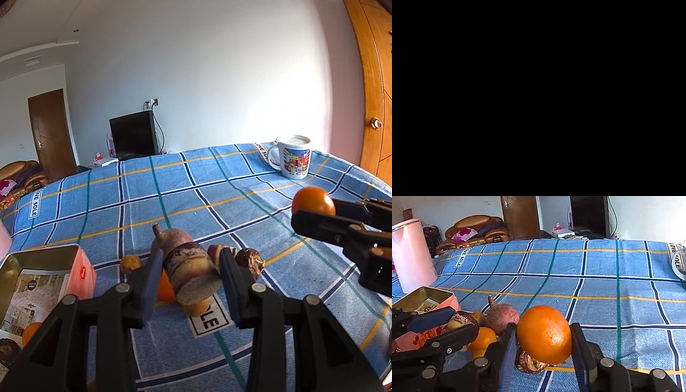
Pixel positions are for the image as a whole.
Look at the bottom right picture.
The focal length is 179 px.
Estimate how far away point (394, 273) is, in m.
1.970
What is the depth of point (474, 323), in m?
0.170
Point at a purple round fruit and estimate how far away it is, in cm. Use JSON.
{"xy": [501, 314], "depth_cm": 23.8}
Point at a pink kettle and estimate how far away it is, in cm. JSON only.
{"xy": [410, 256], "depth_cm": 42.2}
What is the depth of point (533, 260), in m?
0.455
